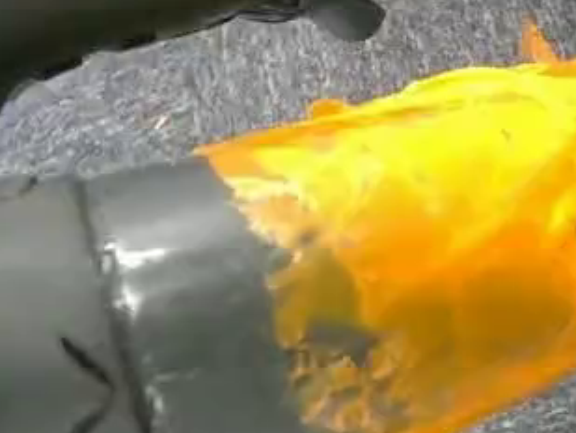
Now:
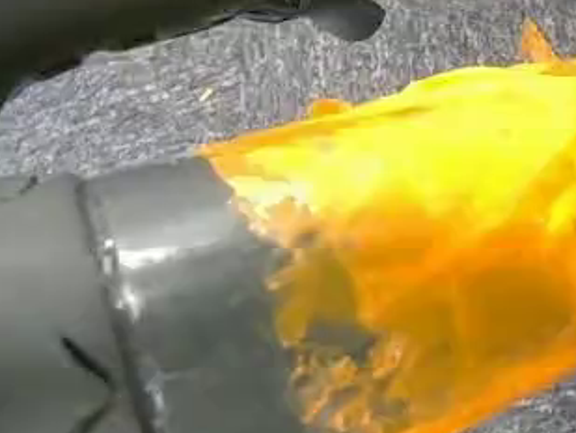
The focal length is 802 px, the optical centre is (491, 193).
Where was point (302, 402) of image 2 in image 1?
moved
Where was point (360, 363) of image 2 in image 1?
moved
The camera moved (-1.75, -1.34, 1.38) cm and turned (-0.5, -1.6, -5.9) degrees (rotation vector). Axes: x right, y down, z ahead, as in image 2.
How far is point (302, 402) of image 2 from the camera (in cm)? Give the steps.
In image 1: it moved, so can't triangulate
Depth by eye ~ 9.5 cm
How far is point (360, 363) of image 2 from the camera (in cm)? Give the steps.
In image 1: it moved, so can't triangulate
Depth by eye ~ 9.8 cm
